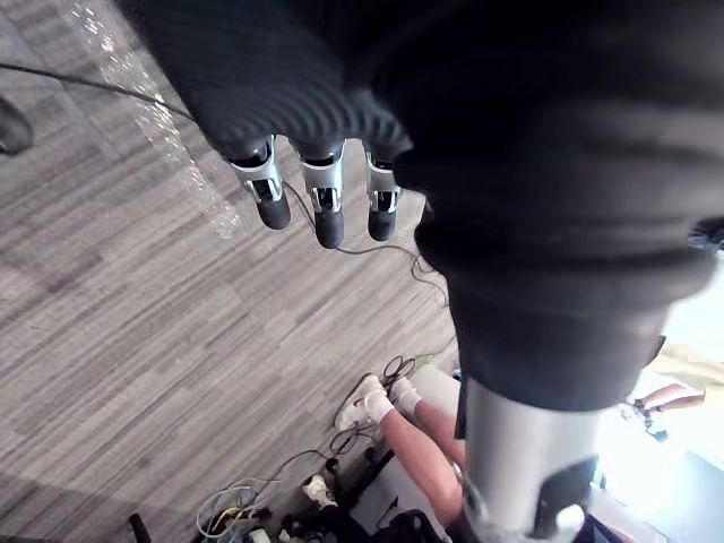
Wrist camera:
Looking at this photo, is the spot at pixel (255, 442) or the spot at pixel (119, 451) farther from where the picture was taken?
The spot at pixel (255, 442).
Would the spot at pixel (444, 449) be farther from the viewpoint than the spot at pixel (137, 132)? Return a boolean.
True
Estimate how far from the lens the spot at pixel (144, 394) is.
85.3 cm.
Depth of the spot at pixel (404, 250) from the viewer?
131.8 cm.
At what distance from the camera does the spot at pixel (191, 109) appear?
8.4 cm.
Tell me how far it is between the spot at pixel (191, 109) and the spot at pixel (404, 250).
124.9 cm.
Between the spot at pixel (444, 449) and the spot at pixel (119, 451), what's the distance?
110.3 cm.
